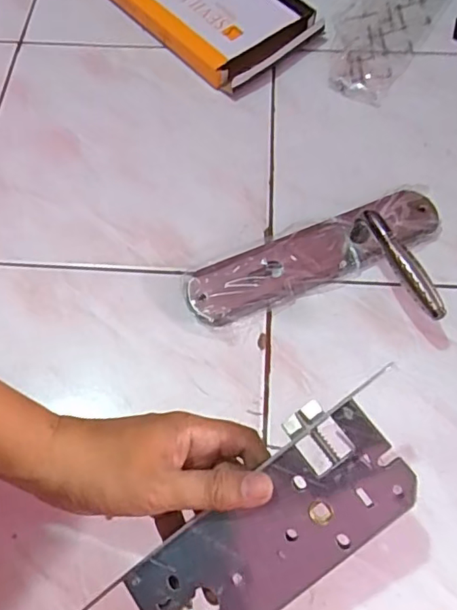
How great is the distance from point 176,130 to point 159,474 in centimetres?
39.0

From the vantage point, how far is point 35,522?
0.402m

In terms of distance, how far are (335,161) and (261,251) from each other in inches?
5.92

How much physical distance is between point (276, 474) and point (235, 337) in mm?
167

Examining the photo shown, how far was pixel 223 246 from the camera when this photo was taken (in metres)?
0.498

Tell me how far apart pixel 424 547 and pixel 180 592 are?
18.6 centimetres

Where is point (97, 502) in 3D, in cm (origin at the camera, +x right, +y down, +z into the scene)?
(-7.3, 10.9, 30.0)

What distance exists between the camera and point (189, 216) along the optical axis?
0.519m

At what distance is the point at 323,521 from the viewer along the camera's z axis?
0.314 metres

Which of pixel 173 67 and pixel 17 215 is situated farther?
pixel 173 67

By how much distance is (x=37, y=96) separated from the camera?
59.3 cm

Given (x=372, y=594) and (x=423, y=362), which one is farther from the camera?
(x=423, y=362)

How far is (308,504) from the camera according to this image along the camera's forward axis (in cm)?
31.7

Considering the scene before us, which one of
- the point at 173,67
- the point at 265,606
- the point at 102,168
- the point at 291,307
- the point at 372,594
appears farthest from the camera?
the point at 173,67

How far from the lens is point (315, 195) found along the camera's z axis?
54.8cm

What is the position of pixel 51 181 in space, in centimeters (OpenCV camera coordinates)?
(-17.8, -12.4, 53.8)

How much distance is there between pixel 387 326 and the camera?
0.476 m

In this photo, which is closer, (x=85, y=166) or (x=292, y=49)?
(x=85, y=166)

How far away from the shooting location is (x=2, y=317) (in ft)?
1.555

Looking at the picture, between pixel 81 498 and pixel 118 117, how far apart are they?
0.418 meters

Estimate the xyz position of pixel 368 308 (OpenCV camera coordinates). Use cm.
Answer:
(12.4, 0.3, 48.5)

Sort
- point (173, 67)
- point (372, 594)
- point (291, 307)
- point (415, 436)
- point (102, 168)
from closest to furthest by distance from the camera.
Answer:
point (372, 594) < point (415, 436) < point (291, 307) < point (102, 168) < point (173, 67)

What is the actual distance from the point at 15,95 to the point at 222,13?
255 millimetres
